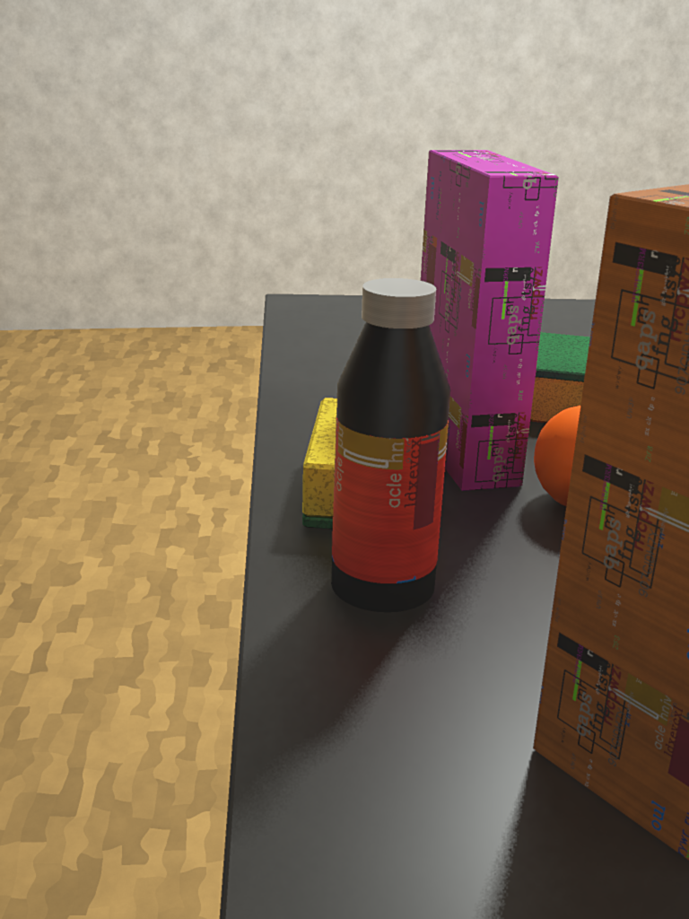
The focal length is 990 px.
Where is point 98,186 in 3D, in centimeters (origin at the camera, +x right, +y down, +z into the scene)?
(-74.3, -82.4, 298.3)

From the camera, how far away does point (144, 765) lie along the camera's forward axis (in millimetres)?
1348

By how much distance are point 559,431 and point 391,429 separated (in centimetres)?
14.7

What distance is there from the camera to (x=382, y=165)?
3.099 metres

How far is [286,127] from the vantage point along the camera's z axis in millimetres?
3005

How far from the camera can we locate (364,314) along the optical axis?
402 millimetres

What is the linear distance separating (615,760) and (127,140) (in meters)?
2.913

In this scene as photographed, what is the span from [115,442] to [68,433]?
13.0cm

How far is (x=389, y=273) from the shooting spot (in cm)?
324.6

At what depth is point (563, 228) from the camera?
10.772 feet

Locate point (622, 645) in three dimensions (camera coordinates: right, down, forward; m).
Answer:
(0.088, 0.059, 0.314)

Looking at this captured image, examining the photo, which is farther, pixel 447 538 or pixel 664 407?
pixel 447 538

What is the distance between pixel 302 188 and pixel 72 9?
2.695ft

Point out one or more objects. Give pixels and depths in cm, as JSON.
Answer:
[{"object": "box", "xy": [487, 303], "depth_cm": 51.0}]

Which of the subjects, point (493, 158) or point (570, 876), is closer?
point (570, 876)

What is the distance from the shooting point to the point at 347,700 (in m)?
0.382

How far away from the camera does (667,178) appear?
3.272m

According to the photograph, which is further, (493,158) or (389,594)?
(493,158)
